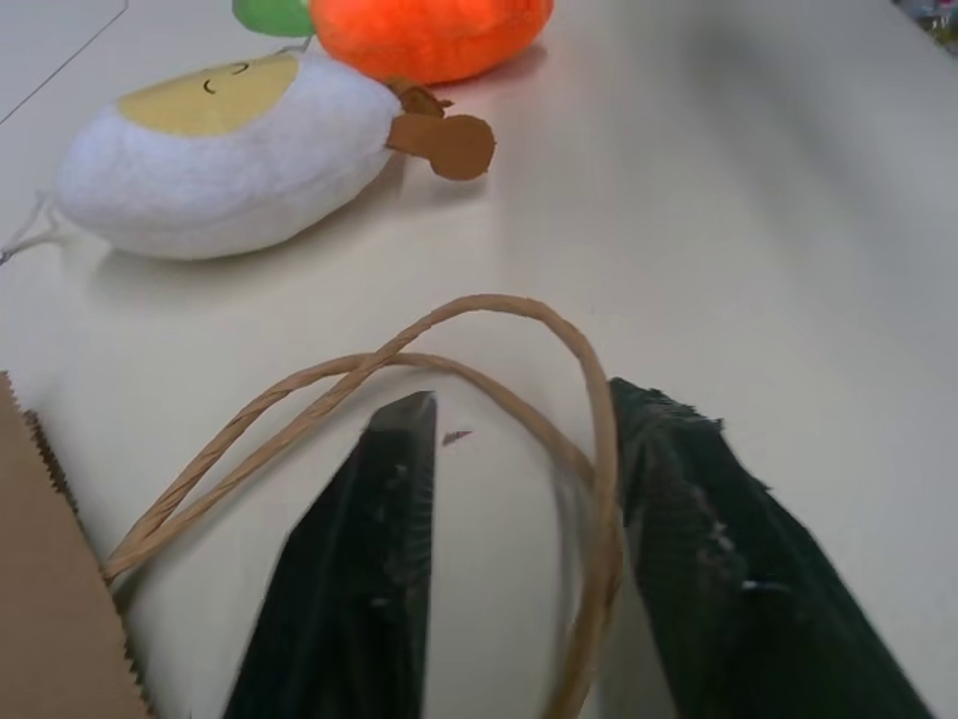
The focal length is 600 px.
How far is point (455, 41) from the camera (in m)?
0.21
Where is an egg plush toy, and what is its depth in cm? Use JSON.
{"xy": [217, 161], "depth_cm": 15.2}
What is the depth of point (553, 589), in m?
0.11
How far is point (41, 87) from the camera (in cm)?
28.5
